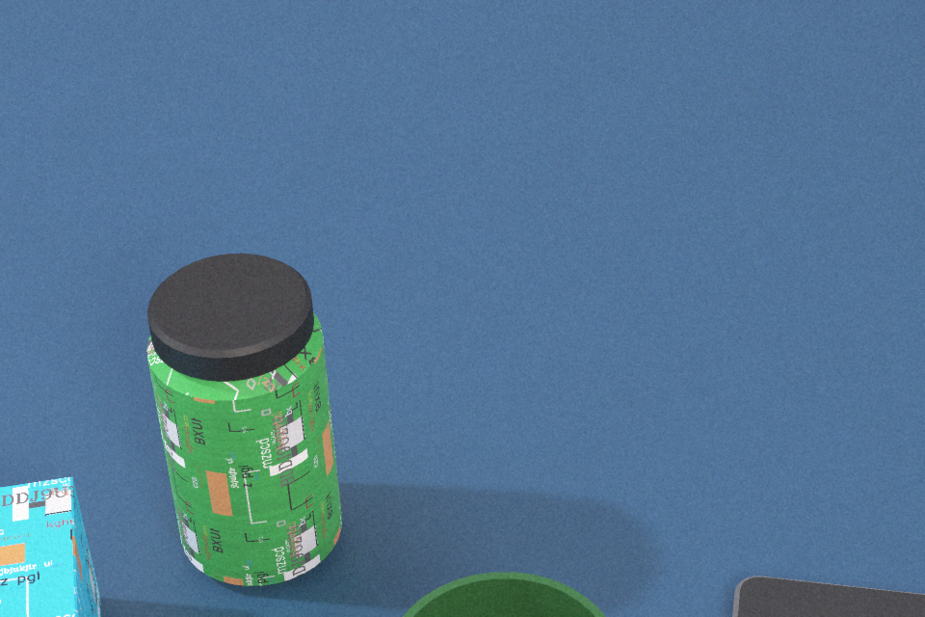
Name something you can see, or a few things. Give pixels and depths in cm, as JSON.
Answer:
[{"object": "jar", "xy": [245, 417], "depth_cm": 67.8}]

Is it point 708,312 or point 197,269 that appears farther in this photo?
point 708,312

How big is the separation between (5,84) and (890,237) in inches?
19.24

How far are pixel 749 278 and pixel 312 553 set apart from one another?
26.8 cm

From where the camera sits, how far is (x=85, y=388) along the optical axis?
0.838 m

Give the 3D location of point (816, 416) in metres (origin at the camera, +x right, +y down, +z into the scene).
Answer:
(0.153, 0.047, 0.808)

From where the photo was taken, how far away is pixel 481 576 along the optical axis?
0.613 meters

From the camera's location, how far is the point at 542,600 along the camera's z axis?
2.015 feet

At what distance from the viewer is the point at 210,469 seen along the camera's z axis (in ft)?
2.284

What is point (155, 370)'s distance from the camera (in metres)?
0.685

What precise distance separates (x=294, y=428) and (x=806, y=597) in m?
0.207

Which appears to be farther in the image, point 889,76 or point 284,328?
point 889,76

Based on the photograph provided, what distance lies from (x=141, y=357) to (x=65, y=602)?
0.220 meters

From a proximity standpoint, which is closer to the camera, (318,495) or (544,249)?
(318,495)

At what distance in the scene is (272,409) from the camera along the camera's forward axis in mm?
680

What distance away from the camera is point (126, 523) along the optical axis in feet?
2.531

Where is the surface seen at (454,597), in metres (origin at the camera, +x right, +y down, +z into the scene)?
(-0.003, 0.094, 0.612)

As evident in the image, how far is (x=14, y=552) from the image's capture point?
2.191 feet
